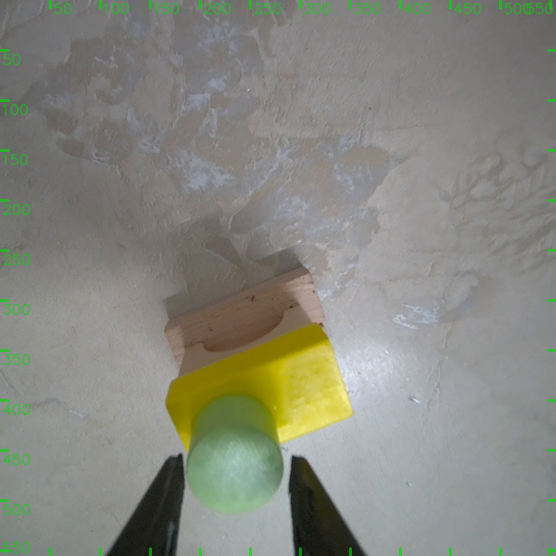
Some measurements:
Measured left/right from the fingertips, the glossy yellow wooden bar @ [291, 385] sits 0.8 inches right.
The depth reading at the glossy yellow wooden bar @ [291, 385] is 4.2 inches.
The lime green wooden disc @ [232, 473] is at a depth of 3.5 inches.
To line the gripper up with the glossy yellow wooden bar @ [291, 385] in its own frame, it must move 0.3 inches up.
